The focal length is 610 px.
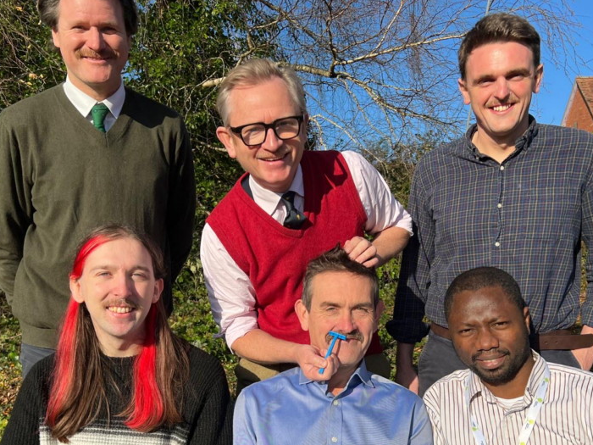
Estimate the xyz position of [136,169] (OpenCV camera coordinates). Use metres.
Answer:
(-0.67, -0.22, 2.53)

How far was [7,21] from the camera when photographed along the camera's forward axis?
6062 millimetres

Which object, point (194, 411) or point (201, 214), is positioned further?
point (201, 214)

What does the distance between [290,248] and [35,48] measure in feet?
16.8

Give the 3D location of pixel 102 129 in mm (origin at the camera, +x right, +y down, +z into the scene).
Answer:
(-801, -385, 2501)

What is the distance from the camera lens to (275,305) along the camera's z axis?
247cm

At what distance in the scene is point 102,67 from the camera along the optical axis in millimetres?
2439

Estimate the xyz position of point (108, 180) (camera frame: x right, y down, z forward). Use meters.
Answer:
(-0.77, -0.17, 2.47)

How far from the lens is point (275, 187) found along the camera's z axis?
7.72 feet

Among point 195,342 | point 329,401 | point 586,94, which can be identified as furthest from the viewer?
point 586,94

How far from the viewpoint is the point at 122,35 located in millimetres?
2494

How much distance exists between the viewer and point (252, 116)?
7.50 ft

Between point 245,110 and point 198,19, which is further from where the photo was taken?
point 198,19

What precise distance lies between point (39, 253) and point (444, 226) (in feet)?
5.53

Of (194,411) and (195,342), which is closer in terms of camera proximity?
(194,411)

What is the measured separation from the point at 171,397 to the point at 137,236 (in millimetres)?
631

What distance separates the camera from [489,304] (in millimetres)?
2199

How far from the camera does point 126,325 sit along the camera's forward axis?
2.27 metres

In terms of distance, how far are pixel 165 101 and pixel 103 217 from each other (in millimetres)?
4450

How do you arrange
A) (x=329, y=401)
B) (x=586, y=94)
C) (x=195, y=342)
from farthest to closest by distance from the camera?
(x=586, y=94), (x=195, y=342), (x=329, y=401)

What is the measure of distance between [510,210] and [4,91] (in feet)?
18.3

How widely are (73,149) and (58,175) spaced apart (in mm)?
123

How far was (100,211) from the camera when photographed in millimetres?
2468
